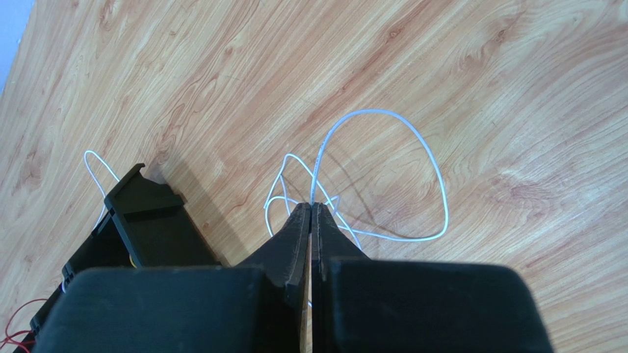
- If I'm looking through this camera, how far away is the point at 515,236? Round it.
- approximately 21 cm
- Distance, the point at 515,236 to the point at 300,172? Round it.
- approximately 17 cm
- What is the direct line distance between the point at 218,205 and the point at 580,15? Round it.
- approximately 32 cm
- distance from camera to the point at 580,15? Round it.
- approximately 19 cm
